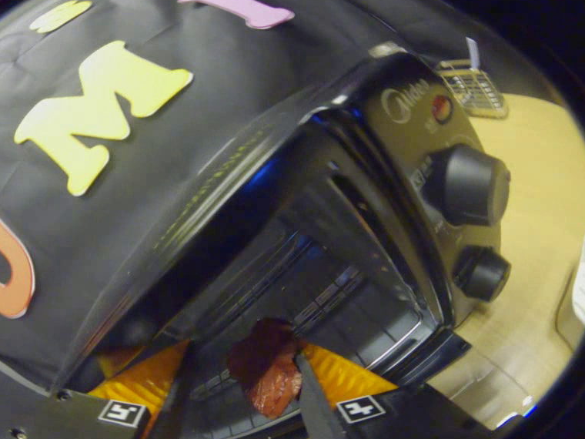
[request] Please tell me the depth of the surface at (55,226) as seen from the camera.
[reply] In this image, the depth of the surface at (55,226) is roughly 30.2 cm.
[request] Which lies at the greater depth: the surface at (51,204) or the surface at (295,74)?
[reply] Between the surface at (51,204) and the surface at (295,74), the object deeper in the scene is the surface at (295,74).
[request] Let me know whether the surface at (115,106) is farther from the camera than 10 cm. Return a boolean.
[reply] True
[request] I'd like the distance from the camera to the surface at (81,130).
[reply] From the viewpoint of this photo, the surface at (81,130) is 31.3 cm away.
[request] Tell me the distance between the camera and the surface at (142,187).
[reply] The surface at (142,187) sits 37.3 cm from the camera.
